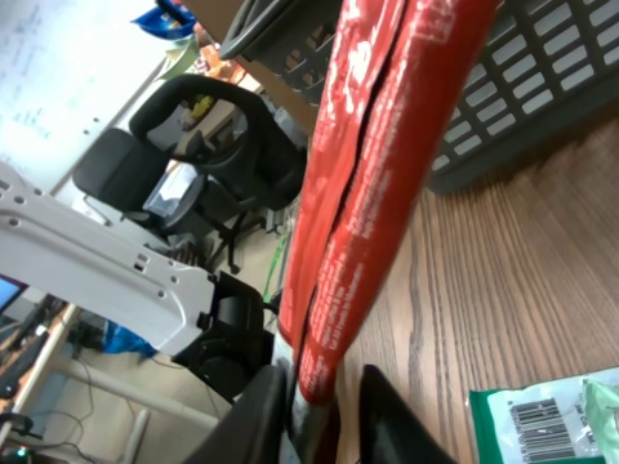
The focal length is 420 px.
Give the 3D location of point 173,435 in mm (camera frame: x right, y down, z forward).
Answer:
(-646, 966, 1995)

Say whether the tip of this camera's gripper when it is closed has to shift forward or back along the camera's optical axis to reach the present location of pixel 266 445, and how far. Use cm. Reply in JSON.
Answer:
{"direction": "back", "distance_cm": 2.7}

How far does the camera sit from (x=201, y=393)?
2033mm

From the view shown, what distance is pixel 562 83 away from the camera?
0.37m

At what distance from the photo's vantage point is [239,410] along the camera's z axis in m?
0.07

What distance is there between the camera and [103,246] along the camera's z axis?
0.32 metres

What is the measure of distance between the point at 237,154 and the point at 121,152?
57.37 inches

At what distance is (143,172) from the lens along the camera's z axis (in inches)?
102.84

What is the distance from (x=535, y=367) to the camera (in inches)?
12.01

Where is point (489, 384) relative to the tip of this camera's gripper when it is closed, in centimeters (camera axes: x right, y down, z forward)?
(13.9, 8.5, 22.8)

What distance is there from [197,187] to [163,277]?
2.21m

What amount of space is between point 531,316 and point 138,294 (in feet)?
1.02

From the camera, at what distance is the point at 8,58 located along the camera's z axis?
7.930 ft

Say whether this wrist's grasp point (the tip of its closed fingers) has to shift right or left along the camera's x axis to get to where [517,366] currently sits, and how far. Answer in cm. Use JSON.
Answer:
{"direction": "right", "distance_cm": 15.7}

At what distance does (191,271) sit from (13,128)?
2958 millimetres

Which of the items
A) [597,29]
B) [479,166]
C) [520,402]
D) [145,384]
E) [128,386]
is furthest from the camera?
[145,384]

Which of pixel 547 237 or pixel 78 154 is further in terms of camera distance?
pixel 78 154

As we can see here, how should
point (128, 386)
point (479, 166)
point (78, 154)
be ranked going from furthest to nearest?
point (78, 154) > point (128, 386) > point (479, 166)

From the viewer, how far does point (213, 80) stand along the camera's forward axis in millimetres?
1363

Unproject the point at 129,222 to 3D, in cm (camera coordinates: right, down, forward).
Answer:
(-115.7, -6.3, 271.8)

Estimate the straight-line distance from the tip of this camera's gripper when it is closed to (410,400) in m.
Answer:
0.30

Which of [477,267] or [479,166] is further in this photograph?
[479,166]

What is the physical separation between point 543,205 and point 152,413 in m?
2.36

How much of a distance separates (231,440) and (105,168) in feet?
9.40

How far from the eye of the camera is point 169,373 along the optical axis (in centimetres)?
237.3

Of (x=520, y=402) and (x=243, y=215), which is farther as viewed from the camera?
(x=243, y=215)

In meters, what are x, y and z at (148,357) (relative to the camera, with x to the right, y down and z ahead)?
(-1.024, 0.804, 2.692)
